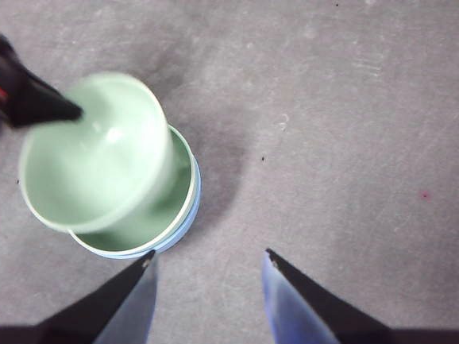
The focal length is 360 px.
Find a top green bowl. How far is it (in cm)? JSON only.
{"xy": [89, 170], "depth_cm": 34.6}
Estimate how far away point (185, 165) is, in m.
0.351
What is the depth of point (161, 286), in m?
0.353
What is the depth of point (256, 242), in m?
0.353
